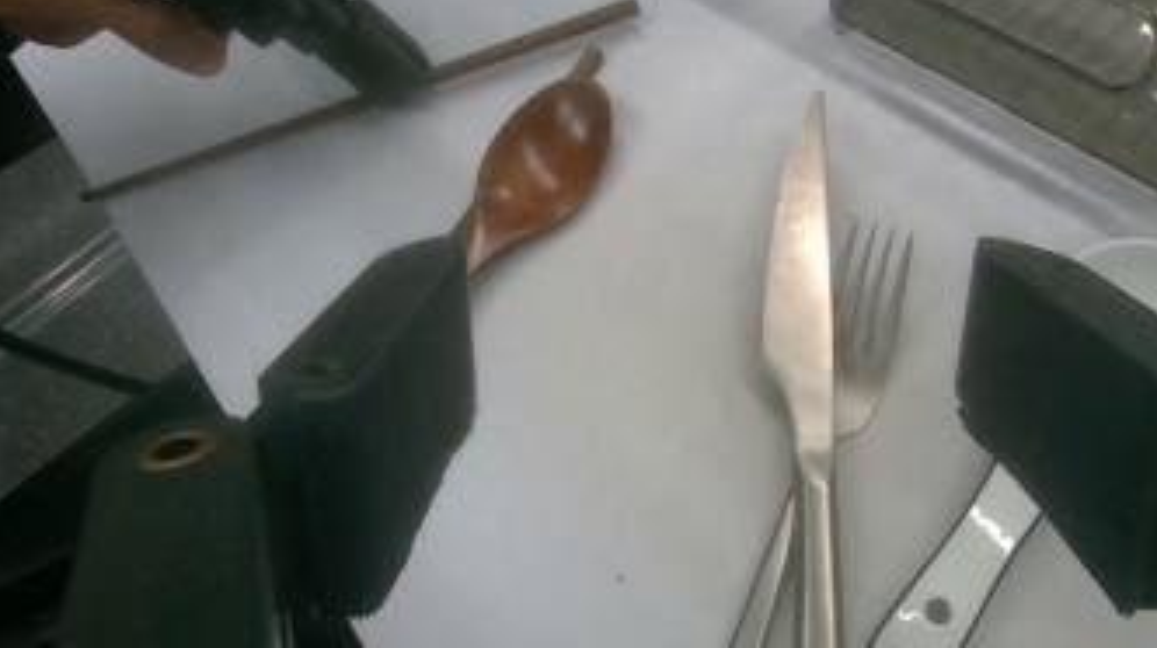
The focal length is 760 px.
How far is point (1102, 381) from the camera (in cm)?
7.5
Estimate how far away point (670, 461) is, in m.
0.22
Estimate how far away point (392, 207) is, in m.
0.29
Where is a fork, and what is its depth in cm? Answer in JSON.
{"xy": [866, 301], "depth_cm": 23.7}
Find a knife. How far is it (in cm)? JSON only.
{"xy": [799, 280], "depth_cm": 22.7}
